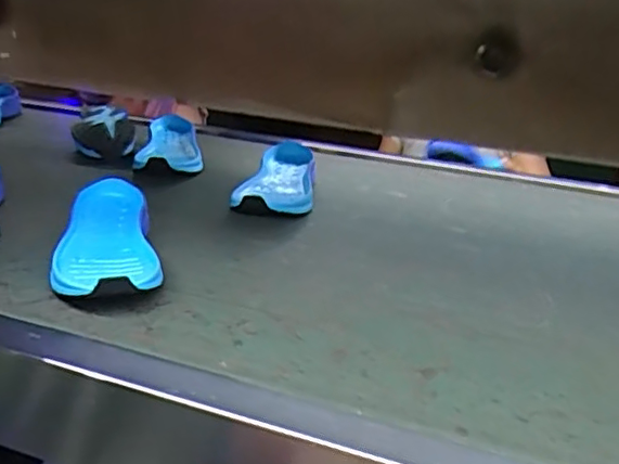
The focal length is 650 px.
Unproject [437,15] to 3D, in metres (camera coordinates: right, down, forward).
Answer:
(0.043, -0.072, 0.216)

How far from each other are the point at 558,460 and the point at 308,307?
0.824ft

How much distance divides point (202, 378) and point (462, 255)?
382mm

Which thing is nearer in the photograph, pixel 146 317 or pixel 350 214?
pixel 146 317

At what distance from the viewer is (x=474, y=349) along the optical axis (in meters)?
0.545

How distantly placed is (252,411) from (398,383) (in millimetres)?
118

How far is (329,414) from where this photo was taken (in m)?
0.443

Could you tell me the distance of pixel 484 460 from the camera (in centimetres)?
40.9

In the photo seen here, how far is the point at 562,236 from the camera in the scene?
82.1cm

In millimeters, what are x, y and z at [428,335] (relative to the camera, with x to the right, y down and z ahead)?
(104, 90, 565)

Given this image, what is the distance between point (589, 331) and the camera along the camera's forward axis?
23.68 inches

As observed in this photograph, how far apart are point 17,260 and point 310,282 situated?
0.293 meters

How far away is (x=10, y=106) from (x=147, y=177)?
538mm

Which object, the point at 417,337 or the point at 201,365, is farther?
the point at 417,337

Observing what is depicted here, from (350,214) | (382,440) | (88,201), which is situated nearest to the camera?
(382,440)

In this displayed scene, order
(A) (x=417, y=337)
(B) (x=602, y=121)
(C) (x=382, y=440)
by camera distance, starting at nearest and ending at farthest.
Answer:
(B) (x=602, y=121), (C) (x=382, y=440), (A) (x=417, y=337)

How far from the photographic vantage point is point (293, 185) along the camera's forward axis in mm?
927

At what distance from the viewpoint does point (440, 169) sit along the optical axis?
3.723 feet

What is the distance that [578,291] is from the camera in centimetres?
67.8

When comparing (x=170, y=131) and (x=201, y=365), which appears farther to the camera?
(x=170, y=131)

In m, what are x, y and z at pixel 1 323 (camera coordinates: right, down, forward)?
(-0.249, 0.074, 0.525)

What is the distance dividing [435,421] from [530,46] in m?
0.312

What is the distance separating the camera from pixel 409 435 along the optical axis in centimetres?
43.0
